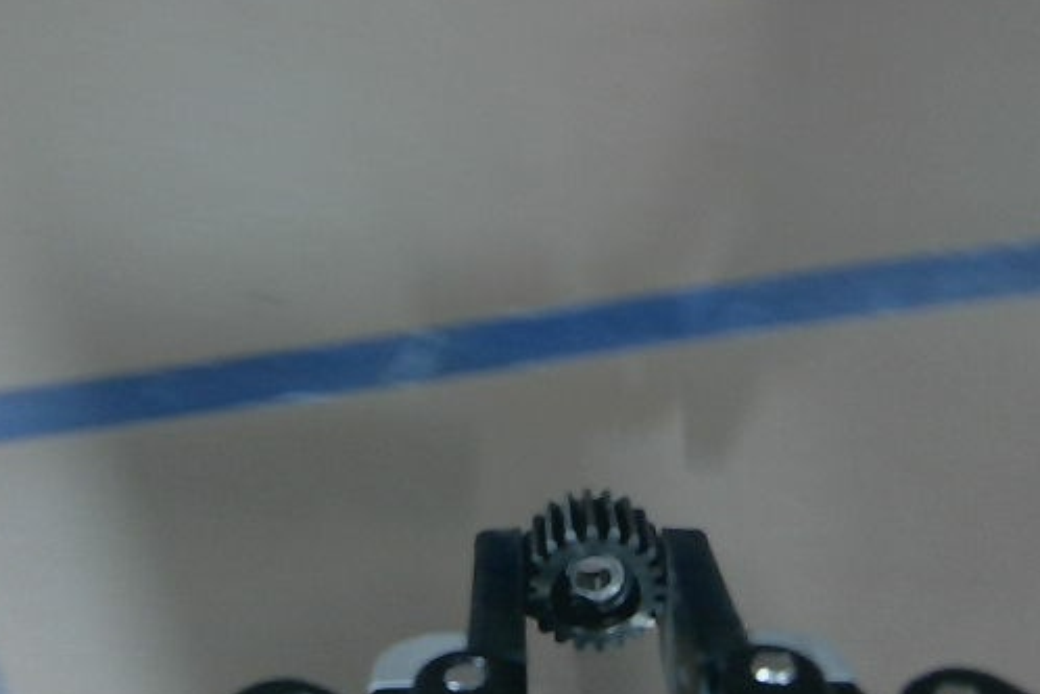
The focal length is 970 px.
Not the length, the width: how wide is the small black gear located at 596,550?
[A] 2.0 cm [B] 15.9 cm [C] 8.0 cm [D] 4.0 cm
[A]
